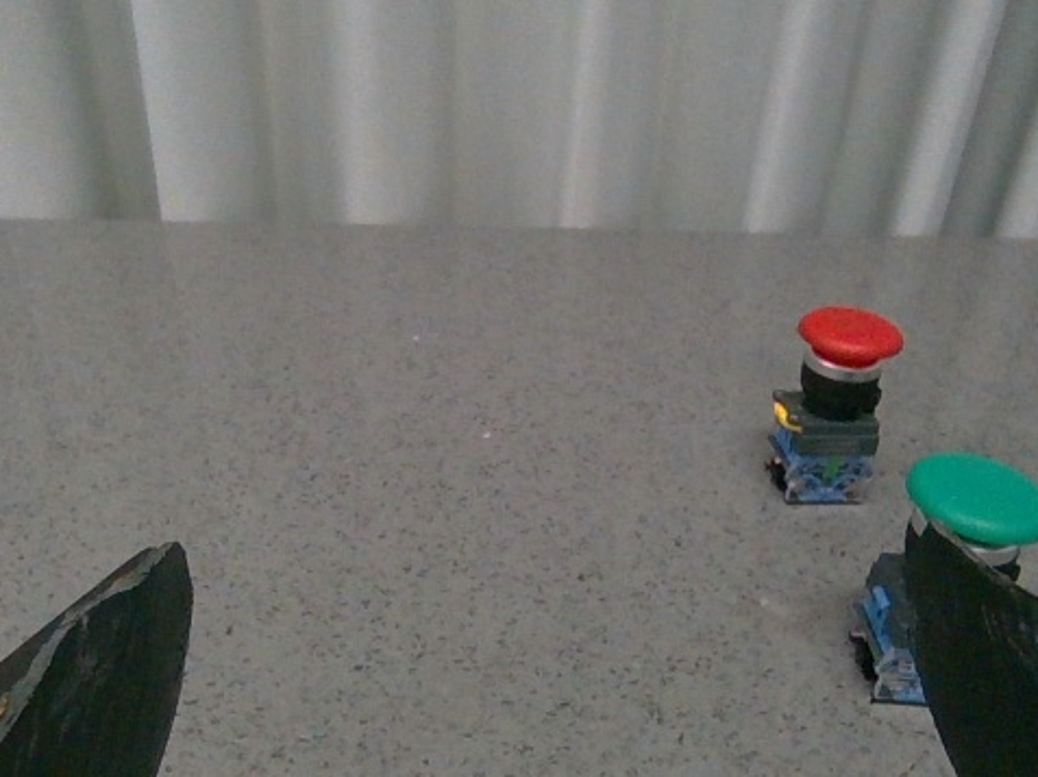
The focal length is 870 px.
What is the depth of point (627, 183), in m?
0.66
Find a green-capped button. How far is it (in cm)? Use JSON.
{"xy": [984, 499], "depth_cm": 24.7}
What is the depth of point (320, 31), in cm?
61.7
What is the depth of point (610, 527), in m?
0.35
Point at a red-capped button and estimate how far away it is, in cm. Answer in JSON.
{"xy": [849, 336], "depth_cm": 33.1}
